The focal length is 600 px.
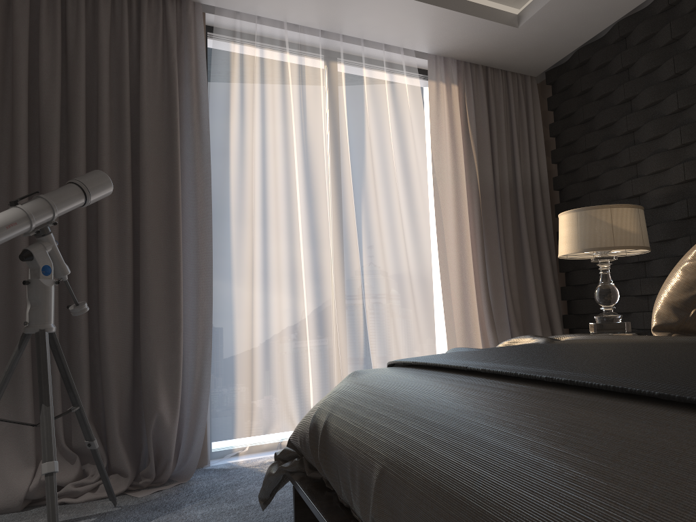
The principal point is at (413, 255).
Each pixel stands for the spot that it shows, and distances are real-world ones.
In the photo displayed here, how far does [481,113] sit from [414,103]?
52cm

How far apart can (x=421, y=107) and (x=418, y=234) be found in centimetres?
87

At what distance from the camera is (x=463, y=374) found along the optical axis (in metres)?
1.42

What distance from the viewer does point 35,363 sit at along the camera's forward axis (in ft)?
8.93

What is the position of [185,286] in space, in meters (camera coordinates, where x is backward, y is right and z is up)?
(-3.07, -1.17, -0.16)

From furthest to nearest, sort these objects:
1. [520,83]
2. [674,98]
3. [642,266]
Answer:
[520,83] > [642,266] > [674,98]

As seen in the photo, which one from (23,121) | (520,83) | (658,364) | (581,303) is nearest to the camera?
(658,364)

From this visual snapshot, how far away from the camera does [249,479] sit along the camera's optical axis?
9.29ft

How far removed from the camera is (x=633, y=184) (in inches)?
141

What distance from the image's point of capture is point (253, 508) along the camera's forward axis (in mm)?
2381

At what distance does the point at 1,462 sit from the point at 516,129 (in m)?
3.56

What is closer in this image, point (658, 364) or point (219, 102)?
point (658, 364)

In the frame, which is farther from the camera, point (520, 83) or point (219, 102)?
point (520, 83)

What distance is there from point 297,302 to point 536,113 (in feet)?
7.78

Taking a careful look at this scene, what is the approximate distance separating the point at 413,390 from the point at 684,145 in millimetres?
2563

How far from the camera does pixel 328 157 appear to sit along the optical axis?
3681 mm

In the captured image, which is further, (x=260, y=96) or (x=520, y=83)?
(x=520, y=83)

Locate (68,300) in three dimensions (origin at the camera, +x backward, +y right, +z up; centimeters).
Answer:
(-279, -161, -21)

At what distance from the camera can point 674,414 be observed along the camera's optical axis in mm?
799

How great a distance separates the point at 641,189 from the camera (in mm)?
3536

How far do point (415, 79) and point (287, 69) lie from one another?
0.92 meters

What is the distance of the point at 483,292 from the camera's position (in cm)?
394

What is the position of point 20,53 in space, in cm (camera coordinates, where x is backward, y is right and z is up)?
(-279, -183, 94)
